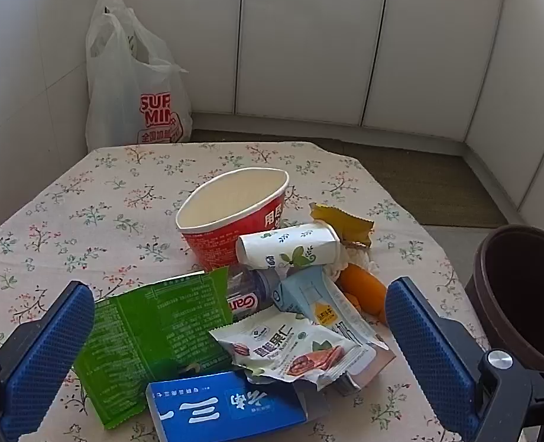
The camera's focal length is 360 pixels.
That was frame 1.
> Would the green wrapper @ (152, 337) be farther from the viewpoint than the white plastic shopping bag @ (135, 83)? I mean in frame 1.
no
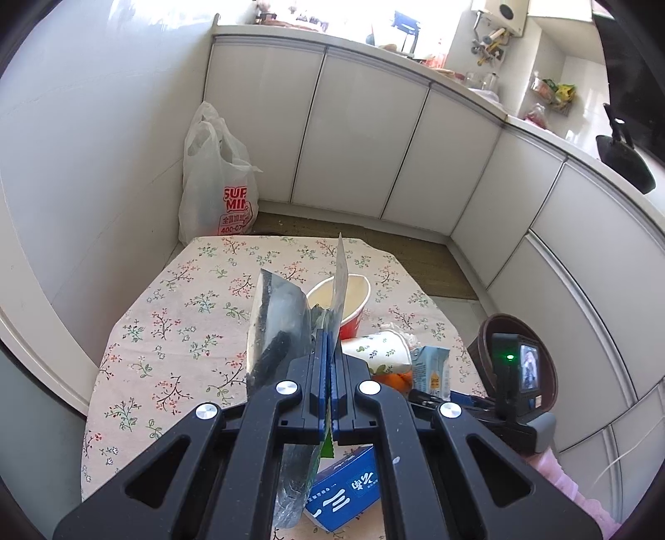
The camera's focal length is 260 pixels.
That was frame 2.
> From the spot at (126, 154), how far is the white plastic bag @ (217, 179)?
roughly 34.5 cm
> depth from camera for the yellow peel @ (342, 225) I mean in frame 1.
roughly 35.2 cm
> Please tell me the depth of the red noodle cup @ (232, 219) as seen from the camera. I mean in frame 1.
roughly 33.9 cm
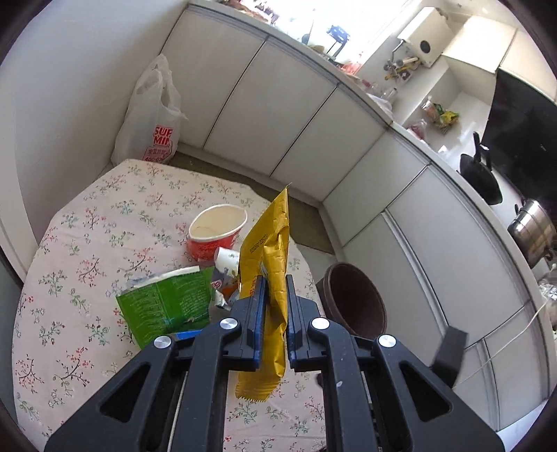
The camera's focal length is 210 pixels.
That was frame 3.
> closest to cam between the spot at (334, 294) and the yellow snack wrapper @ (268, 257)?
the yellow snack wrapper @ (268, 257)
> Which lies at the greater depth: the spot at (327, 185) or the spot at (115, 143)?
the spot at (327, 185)
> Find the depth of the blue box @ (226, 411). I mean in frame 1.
roughly 23.9 cm
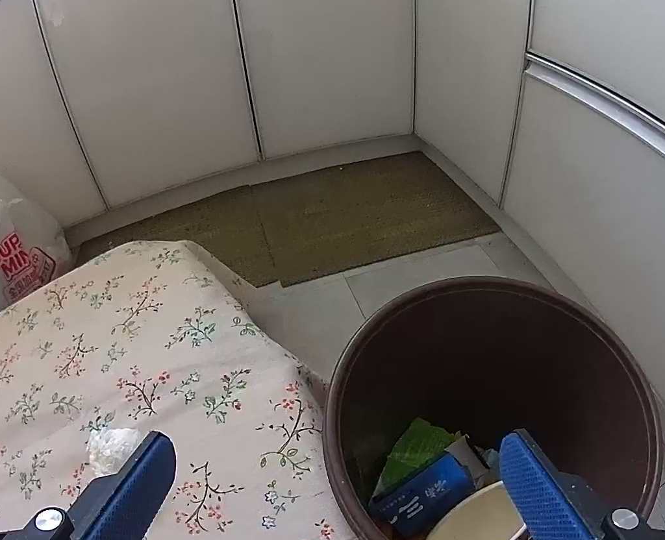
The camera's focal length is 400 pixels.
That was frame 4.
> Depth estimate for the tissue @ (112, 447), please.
roughly 24.6 cm
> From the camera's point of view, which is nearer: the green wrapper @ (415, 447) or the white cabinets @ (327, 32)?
the green wrapper
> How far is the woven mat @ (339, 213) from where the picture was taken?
roughly 92.4 cm
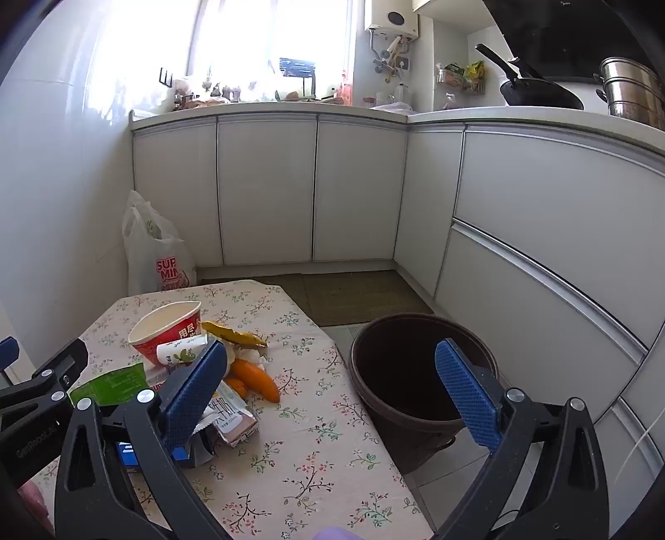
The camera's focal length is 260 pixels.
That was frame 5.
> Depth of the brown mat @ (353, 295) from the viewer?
roughly 110.8 cm
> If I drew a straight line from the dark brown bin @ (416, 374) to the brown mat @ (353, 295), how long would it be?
roughly 59.8 cm
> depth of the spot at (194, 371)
roughly 7.9 cm
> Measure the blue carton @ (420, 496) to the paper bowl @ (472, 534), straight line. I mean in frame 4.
roughly 9.8 cm
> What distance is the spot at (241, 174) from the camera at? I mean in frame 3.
roughly 118.6 cm
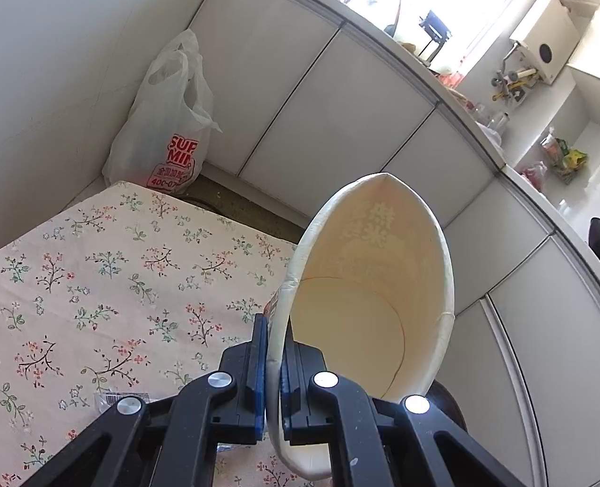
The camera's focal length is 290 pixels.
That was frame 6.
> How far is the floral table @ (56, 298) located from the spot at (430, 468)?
roughly 35.9 cm
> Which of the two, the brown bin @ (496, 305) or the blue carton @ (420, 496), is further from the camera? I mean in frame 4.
the blue carton
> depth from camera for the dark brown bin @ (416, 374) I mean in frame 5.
roughly 53.3 cm
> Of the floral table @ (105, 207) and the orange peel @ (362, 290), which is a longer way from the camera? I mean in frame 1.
the floral table
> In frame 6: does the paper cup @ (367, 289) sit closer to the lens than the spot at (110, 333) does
yes
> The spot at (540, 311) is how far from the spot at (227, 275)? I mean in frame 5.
roughly 120.4 cm
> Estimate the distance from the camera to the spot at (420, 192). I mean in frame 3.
roughly 79.2 cm
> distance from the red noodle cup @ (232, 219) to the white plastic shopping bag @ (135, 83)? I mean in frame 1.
roughly 65.9 cm
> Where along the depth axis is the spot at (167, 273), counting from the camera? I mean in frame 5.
roughly 84.9 cm
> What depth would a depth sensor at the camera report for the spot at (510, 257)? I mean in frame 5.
roughly 56.1 cm
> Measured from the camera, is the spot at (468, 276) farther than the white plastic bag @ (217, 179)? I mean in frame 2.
yes
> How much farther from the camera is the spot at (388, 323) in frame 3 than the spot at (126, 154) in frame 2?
36.6 cm
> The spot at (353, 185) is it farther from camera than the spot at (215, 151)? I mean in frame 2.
yes
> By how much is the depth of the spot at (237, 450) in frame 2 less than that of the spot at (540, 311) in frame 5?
40.7 cm
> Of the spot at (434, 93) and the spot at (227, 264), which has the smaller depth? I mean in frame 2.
the spot at (227, 264)
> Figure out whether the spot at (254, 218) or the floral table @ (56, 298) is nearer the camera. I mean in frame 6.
the floral table @ (56, 298)
